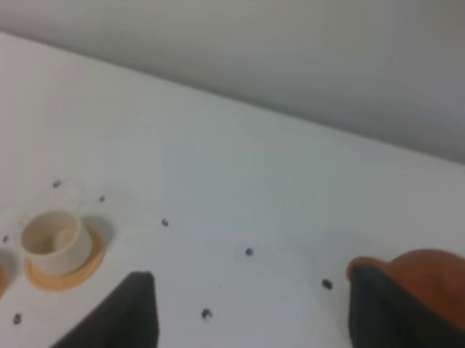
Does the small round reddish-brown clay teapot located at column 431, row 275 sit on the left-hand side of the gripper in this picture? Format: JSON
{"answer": false}
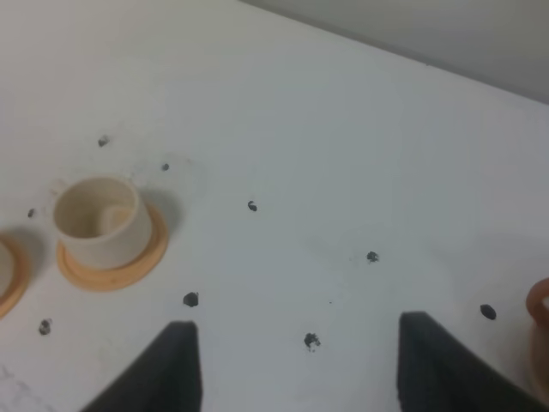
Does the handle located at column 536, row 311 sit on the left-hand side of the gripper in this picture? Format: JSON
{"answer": false}
